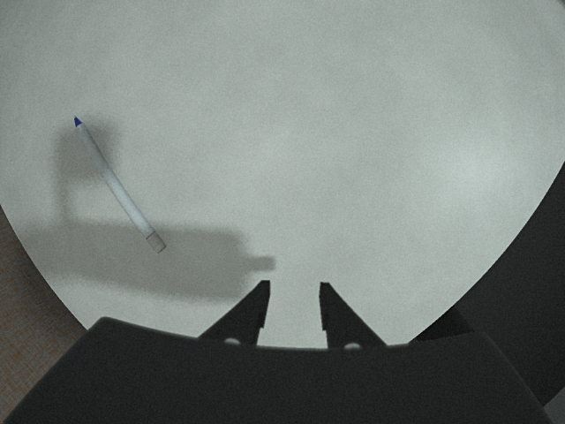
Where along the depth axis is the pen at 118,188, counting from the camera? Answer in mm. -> 154 millimeters
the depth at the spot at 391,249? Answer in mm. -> 157 millimeters
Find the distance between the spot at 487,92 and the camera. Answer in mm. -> 124 millimeters
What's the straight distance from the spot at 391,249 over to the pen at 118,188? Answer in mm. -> 194 millimeters
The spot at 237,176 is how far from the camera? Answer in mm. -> 153 millimeters
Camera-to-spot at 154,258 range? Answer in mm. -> 173 millimeters
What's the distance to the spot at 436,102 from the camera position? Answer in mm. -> 132 millimeters
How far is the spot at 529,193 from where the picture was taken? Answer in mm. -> 137 millimeters
